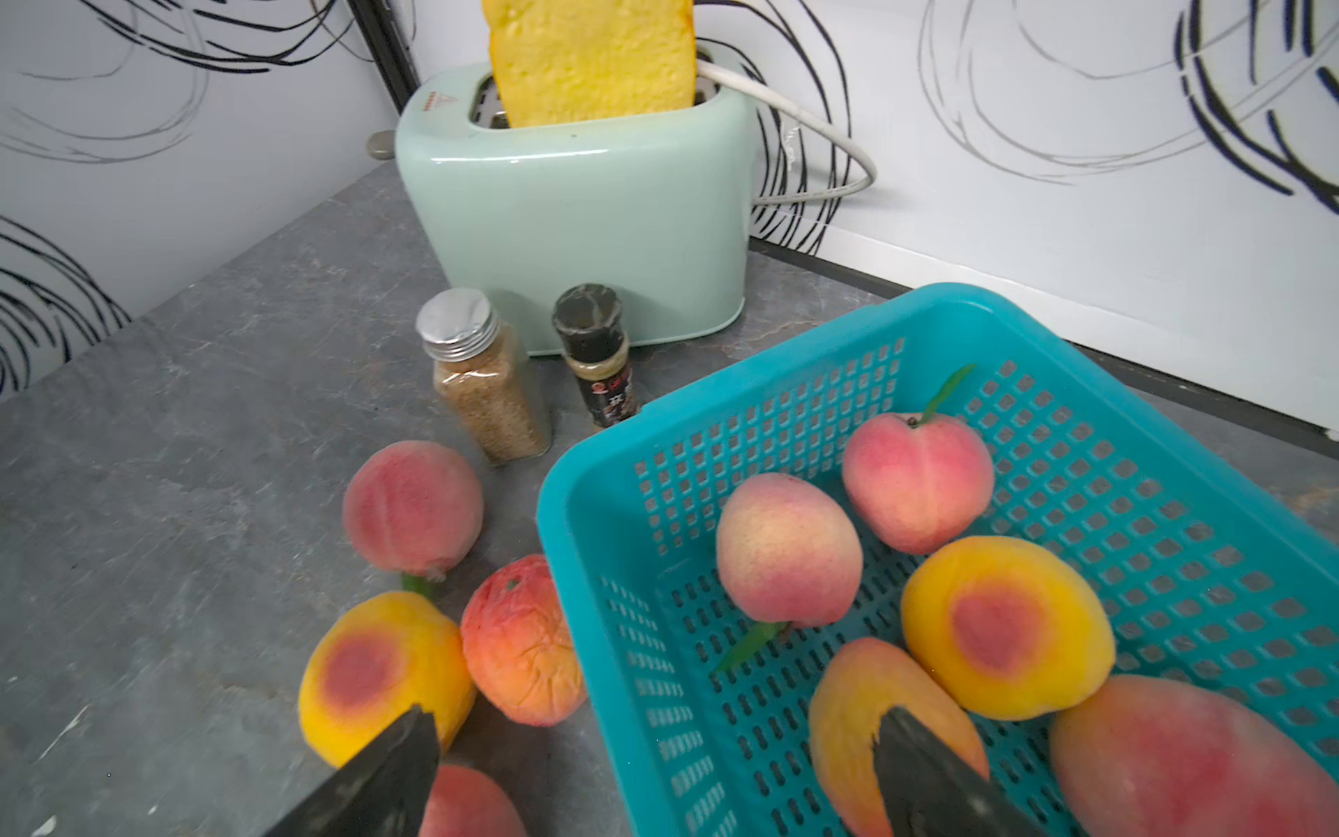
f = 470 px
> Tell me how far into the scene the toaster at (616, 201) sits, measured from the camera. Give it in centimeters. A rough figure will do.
28 centimeters
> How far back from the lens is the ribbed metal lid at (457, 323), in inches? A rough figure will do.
10 inches
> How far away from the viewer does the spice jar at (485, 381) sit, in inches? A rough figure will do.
11 inches
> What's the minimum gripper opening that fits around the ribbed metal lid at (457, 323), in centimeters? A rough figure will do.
4 centimeters
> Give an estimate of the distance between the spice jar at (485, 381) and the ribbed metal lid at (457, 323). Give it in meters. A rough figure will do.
0.03 meters
